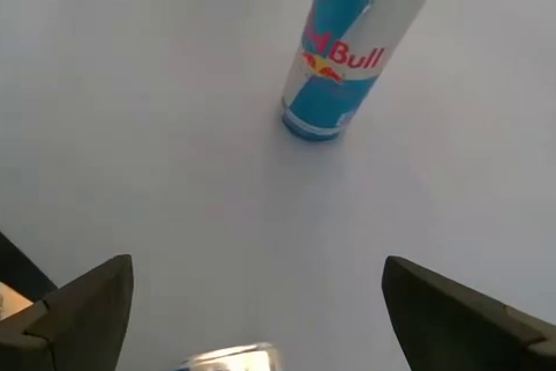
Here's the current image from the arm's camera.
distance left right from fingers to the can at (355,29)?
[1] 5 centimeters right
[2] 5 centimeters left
1
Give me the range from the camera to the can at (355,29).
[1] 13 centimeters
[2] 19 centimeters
2
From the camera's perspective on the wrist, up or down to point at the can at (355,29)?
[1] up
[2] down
1
